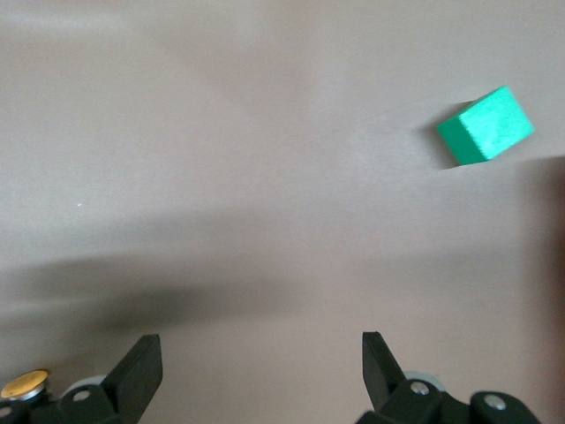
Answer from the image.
Query: how far is the green cube off the gripper line vertically in the hand cam
Result: 122 mm up.
Query: How much reach is still needed along the approach axis to get level with the green cube?
Result: 147 mm.
